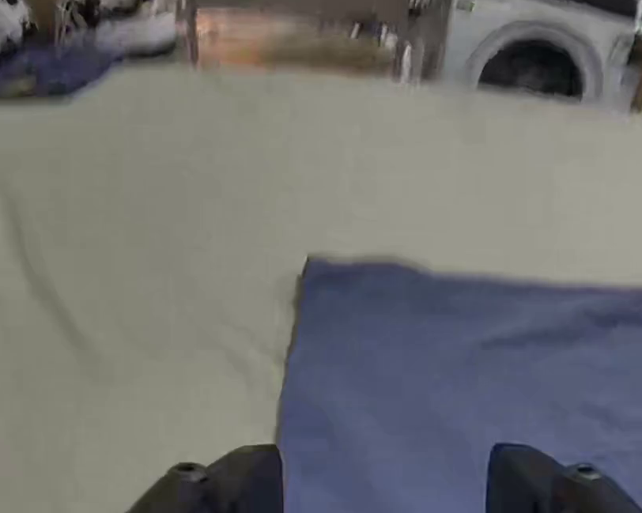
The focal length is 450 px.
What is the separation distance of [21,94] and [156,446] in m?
0.77

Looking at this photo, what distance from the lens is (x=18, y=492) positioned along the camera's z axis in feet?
0.66

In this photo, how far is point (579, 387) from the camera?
0.849 feet

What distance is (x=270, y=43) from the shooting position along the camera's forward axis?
68.53 inches

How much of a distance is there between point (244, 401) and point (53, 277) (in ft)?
0.68

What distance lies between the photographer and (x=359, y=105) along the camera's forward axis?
2.322ft

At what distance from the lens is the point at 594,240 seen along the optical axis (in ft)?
1.35

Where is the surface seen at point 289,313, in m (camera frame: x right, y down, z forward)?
(-0.023, 0.041, 0.324)

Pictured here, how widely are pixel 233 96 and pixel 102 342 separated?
0.53 metres

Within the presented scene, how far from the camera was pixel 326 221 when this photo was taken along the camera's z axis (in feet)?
1.37

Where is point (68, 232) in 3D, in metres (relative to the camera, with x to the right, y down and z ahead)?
(-0.242, -0.021, 0.391)

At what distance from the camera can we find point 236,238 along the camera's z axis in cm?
39.4

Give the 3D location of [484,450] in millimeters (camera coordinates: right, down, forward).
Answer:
(92, 114, 234)

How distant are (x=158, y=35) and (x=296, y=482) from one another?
3.85 meters

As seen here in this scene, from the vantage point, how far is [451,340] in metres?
0.30

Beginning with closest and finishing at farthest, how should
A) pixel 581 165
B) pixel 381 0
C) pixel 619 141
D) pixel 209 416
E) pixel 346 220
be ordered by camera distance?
pixel 209 416
pixel 346 220
pixel 581 165
pixel 619 141
pixel 381 0

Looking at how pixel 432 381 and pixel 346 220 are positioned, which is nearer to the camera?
pixel 432 381

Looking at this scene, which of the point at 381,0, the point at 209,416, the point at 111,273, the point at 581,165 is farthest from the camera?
the point at 381,0

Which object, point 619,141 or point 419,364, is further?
point 619,141

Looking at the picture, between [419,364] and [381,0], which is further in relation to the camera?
[381,0]

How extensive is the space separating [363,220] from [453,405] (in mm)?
211

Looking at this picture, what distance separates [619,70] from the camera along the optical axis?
1.13 m

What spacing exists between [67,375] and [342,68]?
1.38m
